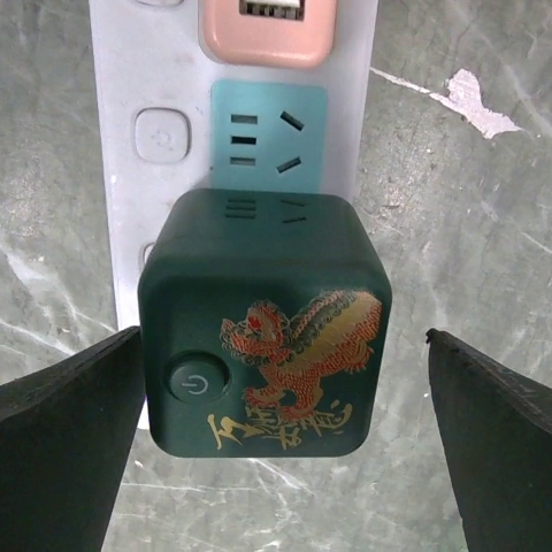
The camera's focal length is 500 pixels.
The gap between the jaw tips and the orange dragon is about 0.037m.
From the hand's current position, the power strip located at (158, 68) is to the left.
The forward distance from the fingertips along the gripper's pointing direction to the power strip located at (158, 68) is 0.052m.
